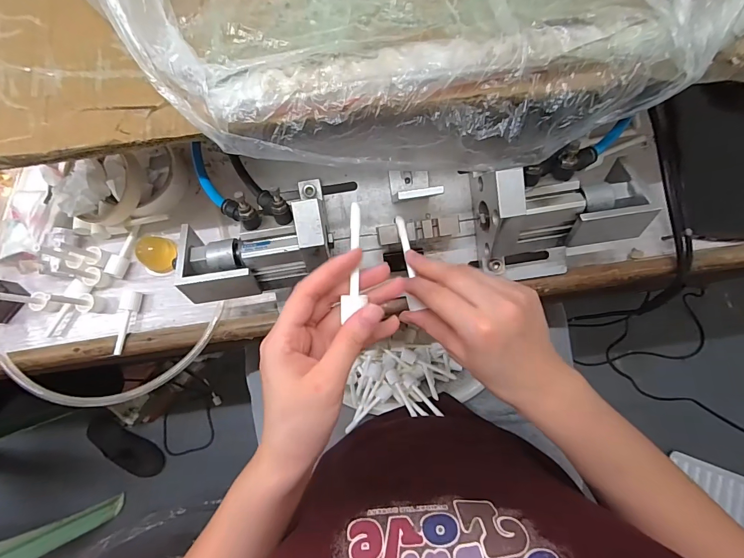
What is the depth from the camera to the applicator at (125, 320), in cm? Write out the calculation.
Opposite edges: (133, 290), (118, 356)
Real size across the view ≈ 6.7 cm
Size in the image = √((133 − 118)² + (356 − 290)²) = 68 px
Focal length ≈ 380 px
Distance = focal length × real size / size in the image = 380 × 6.7 / 68 = 37.4 cm
